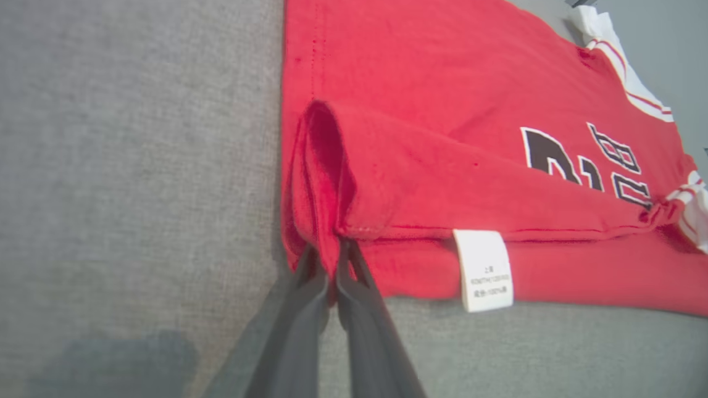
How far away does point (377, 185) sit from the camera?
0.104 metres

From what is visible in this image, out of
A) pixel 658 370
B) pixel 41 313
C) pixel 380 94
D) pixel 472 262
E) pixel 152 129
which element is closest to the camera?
pixel 41 313

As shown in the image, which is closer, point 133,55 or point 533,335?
point 133,55

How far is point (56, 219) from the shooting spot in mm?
80

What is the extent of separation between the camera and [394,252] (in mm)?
117

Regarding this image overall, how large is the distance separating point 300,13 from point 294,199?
88 mm

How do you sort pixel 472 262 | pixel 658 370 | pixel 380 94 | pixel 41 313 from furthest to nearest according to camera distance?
pixel 658 370 > pixel 380 94 > pixel 472 262 > pixel 41 313

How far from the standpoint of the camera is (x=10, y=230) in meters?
0.075

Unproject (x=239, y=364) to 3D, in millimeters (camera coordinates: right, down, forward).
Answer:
(-38, 55, 95)

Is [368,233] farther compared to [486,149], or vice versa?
[486,149]

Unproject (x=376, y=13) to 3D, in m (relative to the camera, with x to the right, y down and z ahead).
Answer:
(0.011, -0.096, 0.163)

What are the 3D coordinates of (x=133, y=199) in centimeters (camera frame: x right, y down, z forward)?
(-6.9, 0.0, 9.0)

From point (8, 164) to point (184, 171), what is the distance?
1.85 inches

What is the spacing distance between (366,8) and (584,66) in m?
0.214

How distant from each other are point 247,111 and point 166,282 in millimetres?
66

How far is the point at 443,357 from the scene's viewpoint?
131 millimetres

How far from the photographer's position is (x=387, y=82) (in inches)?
5.99

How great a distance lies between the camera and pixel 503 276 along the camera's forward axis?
0.128 m

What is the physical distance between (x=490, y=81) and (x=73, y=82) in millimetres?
199

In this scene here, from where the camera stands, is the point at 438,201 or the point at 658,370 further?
the point at 658,370

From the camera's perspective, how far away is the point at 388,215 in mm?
109

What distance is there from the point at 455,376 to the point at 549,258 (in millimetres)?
78

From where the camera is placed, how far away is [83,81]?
3.62 inches
